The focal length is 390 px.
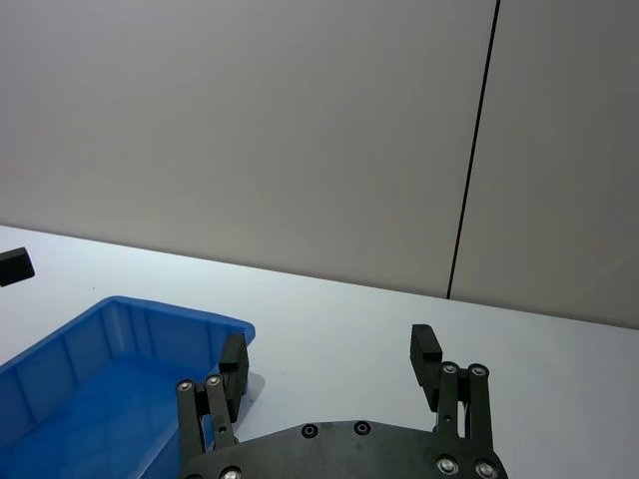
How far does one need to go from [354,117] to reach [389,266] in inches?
8.64

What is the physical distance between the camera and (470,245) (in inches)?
21.01

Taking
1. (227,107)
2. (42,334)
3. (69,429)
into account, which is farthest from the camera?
(227,107)

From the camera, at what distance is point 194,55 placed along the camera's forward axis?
1.816 feet

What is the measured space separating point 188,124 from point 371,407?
1.547 ft

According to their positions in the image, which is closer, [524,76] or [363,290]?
[524,76]

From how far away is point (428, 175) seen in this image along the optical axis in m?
0.517

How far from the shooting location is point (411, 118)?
19.63 inches

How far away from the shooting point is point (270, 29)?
51.1 centimetres

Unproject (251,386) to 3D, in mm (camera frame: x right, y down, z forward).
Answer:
(-68, 152, 405)

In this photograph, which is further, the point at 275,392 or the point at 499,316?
the point at 499,316

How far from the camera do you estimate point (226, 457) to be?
0.100 metres

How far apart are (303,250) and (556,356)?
36.2 cm

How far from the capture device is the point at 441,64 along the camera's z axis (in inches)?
18.37

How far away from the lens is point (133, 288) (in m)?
0.579

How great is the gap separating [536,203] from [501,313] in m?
0.155

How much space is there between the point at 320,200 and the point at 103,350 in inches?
13.13

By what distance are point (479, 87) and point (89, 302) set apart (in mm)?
582

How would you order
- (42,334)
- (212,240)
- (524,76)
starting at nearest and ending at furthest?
1. (524,76)
2. (42,334)
3. (212,240)

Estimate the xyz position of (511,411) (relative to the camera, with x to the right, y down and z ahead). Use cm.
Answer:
(18.9, 16.7, 37.8)

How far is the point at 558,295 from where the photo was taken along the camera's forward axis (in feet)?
1.704

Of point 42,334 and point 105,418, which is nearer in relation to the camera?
point 105,418

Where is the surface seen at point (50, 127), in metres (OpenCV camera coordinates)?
(-0.459, -0.194, 0.670)
